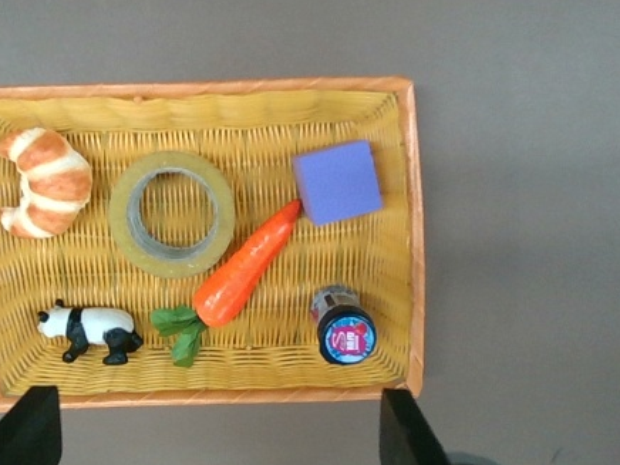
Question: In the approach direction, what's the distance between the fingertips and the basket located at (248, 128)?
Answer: roughly 0.369 m

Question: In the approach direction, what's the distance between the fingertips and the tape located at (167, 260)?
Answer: roughly 0.325 m

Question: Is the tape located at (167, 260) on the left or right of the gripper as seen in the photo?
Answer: left

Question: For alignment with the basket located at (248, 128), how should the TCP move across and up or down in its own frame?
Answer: 0.003 m to the right, 0.111 m up

